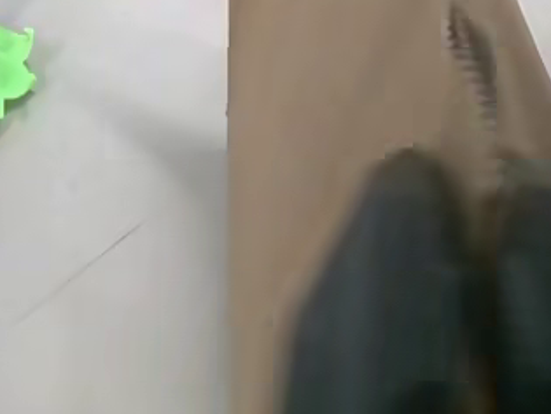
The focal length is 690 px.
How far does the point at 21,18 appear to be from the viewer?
452 millimetres

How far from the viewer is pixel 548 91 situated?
89 millimetres

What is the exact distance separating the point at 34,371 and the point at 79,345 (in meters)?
0.014

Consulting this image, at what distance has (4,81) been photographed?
0.362 meters

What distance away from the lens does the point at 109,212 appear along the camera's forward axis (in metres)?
0.288

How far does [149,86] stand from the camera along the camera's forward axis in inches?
14.13

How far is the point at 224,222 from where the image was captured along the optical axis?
0.270 m

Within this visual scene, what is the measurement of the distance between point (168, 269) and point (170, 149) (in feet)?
0.242

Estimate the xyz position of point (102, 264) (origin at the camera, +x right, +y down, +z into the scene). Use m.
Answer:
(-0.061, 0.020, 0.266)

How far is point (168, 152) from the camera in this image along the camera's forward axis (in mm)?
311

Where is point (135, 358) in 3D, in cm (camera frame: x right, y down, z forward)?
(-4.2, 4.6, 23.0)

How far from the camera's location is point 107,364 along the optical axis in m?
0.231

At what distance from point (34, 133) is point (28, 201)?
5.4cm

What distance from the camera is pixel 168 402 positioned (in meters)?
0.215

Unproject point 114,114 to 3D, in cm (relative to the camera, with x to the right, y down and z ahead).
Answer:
(-7.5, -4.5, 34.4)

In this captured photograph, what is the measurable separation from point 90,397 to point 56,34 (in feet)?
0.884

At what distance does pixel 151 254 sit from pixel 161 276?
0.013 m
